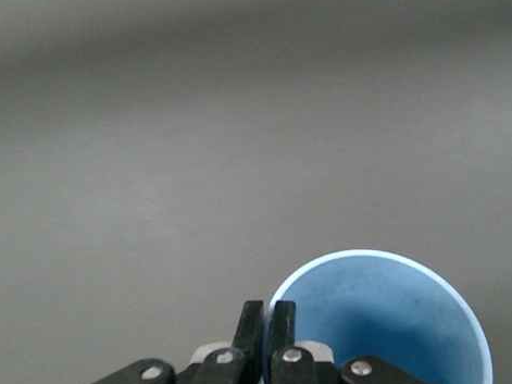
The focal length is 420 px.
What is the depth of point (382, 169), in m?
0.442
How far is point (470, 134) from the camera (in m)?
0.447
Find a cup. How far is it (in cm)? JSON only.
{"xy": [386, 317], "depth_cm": 18.2}
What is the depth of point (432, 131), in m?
0.448
